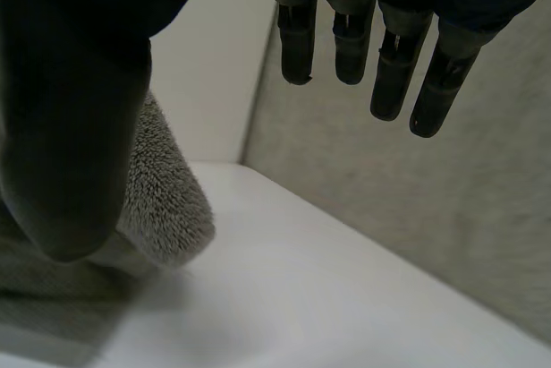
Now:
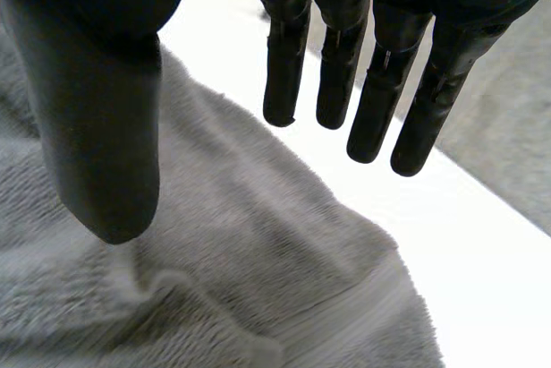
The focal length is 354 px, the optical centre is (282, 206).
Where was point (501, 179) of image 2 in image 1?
[501, 299]
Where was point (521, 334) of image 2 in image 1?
out of view
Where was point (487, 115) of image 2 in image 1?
[466, 233]
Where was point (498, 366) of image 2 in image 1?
out of view
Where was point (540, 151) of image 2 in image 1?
[532, 266]
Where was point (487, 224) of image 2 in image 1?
[494, 365]
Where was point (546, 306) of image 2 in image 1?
out of view
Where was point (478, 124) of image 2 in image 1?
[459, 242]
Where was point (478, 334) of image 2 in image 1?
out of view
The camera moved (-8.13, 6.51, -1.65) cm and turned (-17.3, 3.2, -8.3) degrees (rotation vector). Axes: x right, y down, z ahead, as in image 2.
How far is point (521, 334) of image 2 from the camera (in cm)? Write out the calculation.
Same point in image 1: out of view, so can't triangulate
Depth by eye ≈ 38.1 cm
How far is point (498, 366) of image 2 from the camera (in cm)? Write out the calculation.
Same point in image 1: out of view, so can't triangulate
Depth by eye ≈ 34.2 cm
